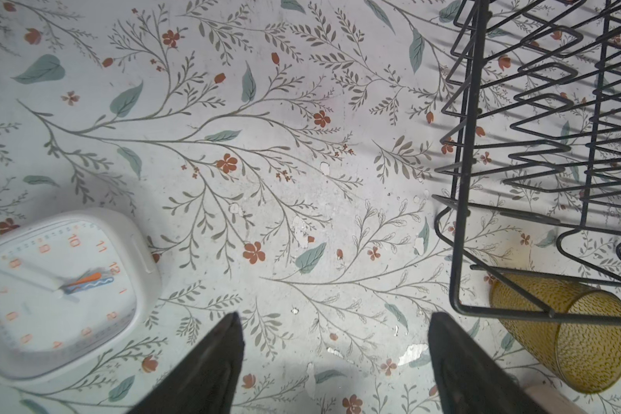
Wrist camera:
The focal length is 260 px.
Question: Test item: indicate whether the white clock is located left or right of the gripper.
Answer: My answer: left.

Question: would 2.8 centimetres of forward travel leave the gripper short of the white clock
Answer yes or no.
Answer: yes

